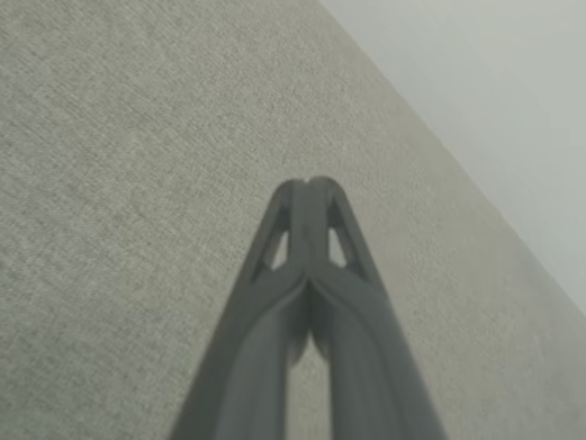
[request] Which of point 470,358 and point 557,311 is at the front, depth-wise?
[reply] Point 470,358
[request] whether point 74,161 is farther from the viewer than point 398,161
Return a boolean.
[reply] False
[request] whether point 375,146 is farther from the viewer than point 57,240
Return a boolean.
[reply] True
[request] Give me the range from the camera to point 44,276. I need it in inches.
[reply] Approximately 6.9in
